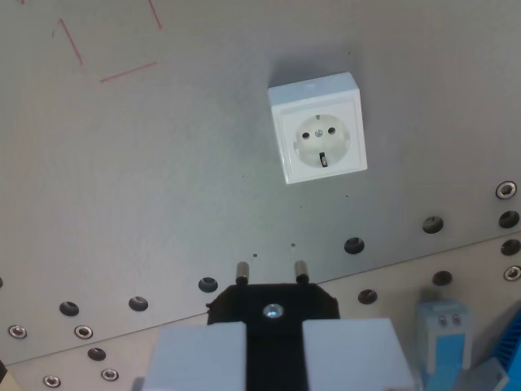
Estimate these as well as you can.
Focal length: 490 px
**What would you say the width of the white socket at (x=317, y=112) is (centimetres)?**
6.0 centimetres

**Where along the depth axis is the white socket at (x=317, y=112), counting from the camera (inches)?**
13.2 inches

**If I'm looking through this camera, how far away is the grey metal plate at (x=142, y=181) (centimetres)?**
41.1 centimetres

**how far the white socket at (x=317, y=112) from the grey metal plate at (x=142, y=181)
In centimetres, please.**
16.4 centimetres

